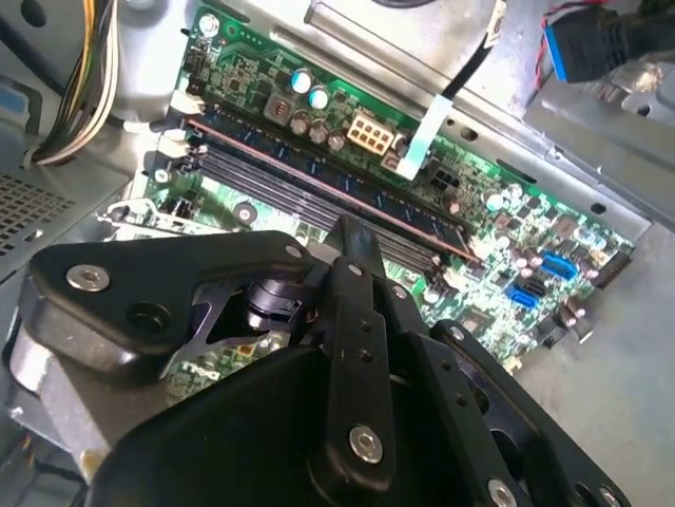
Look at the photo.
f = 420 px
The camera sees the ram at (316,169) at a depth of 17.8cm.
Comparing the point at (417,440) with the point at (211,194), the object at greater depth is the point at (211,194).
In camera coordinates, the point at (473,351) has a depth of 11.1cm.
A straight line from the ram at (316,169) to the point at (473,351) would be 10.1cm long.
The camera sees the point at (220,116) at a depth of 17.4cm.
